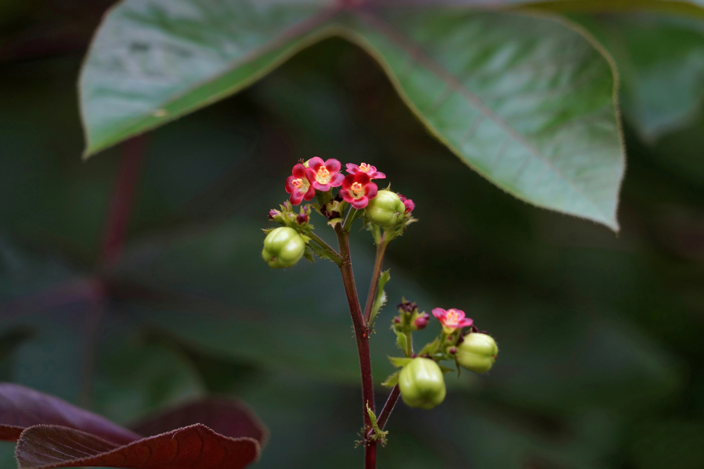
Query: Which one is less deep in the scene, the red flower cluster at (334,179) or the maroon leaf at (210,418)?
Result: the red flower cluster
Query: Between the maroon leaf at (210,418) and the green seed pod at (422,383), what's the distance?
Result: 8.0 cm
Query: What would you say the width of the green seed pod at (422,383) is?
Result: 1.1 cm
